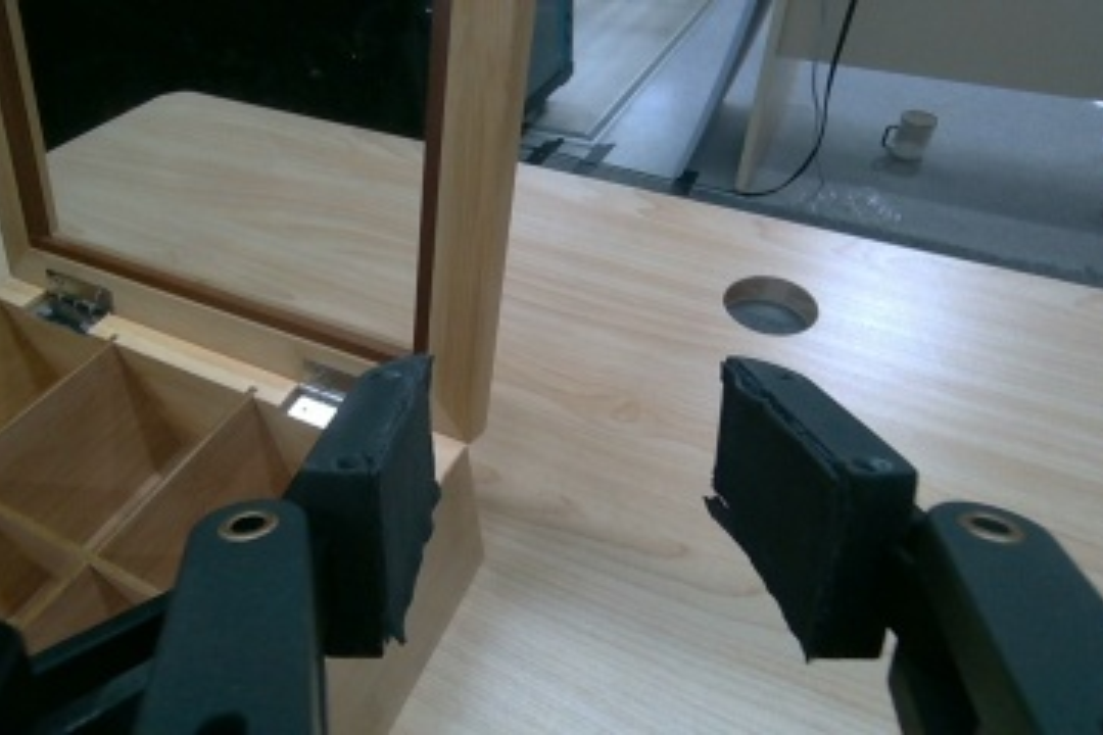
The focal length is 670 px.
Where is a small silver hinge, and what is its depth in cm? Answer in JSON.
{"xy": [75, 301], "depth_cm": 27.1}
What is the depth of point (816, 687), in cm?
22.5
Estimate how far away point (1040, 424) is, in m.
0.299
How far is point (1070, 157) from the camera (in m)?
1.708
